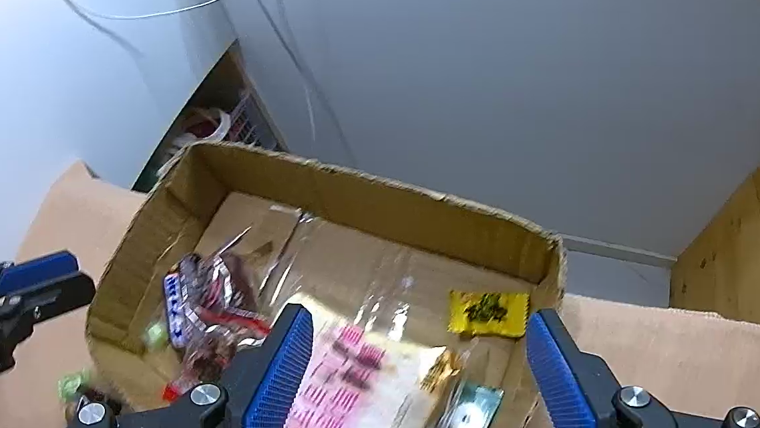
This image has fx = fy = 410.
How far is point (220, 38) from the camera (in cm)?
62.6
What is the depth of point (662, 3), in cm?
39.4
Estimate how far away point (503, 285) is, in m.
0.237
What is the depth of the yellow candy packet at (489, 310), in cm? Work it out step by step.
True span ≈ 2.5 cm
Edges: (488, 336), (490, 292)
Span in the image = √((490 - 488)² + (336 - 292)²) = 44 px
Depth = focal length · true span / span in the image = 410 · 2.5 / 44 = 23.3 cm
